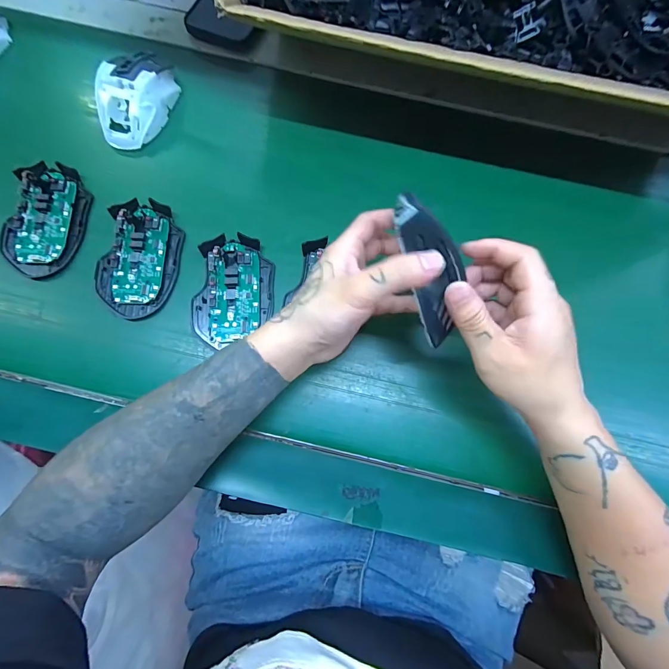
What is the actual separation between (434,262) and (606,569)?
0.245 metres

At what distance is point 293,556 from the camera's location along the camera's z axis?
0.398 m

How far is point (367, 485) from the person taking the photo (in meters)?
0.296

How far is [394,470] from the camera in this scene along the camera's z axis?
0.987 feet

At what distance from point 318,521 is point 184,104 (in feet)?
1.676

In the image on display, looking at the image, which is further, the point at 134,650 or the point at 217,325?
the point at 134,650

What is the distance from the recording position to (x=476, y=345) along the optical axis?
0.745 ft

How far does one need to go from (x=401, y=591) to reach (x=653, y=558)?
24.8cm

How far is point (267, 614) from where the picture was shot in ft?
1.191

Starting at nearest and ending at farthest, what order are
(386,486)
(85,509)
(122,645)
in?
1. (85,509)
2. (386,486)
3. (122,645)

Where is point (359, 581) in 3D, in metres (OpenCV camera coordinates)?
(0.027, 0.268, 0.370)

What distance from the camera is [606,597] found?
0.241 meters

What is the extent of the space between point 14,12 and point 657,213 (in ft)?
2.494

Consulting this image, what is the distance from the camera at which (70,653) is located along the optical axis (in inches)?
7.68

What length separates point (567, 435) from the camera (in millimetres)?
224

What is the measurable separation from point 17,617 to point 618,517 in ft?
1.190

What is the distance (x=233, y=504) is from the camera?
43.0 cm

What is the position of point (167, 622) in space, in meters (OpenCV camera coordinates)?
(-0.220, 0.380, 0.450)

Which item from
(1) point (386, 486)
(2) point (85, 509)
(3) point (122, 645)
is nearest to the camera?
(2) point (85, 509)

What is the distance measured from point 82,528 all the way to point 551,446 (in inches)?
12.49

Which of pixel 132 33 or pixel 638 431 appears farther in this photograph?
pixel 132 33

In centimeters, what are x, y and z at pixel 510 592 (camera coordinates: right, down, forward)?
(20.3, 29.9, 39.4)
